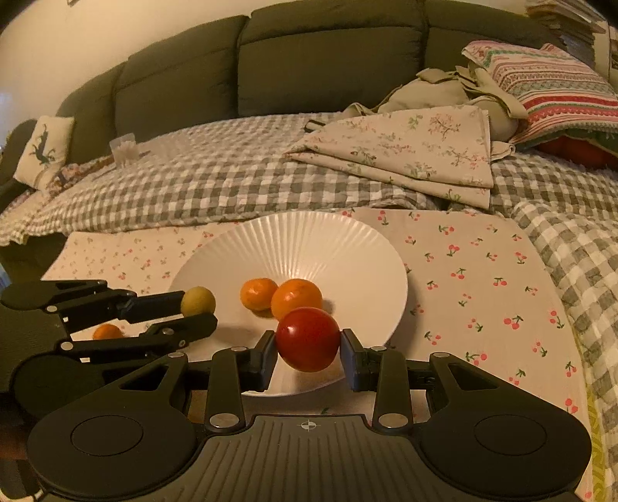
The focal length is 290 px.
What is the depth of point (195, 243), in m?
0.371
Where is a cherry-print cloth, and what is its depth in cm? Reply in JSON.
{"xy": [483, 302], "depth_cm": 22.3}
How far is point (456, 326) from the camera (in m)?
0.218
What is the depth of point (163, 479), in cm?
3.6
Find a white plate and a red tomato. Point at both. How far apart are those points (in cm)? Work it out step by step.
White plate: at (357, 270), depth ≈ 26.5 cm
Red tomato: at (308, 338), depth ≈ 12.9 cm
Gap in the image plane ≈ 5.3 cm
Depth gap = 26.5 - 12.9 = 13.6 cm
Straight-line distance = sqrt(gap in the image plane^2 + depth gap^2) = sqrt(5.3^2 + 13.6^2) = 14.6 cm
